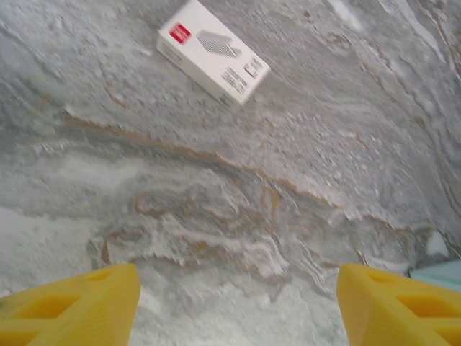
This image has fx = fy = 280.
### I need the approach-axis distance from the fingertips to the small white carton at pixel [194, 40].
0.091 meters.

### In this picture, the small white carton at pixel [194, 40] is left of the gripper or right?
Left.

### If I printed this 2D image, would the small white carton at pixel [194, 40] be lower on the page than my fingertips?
No.

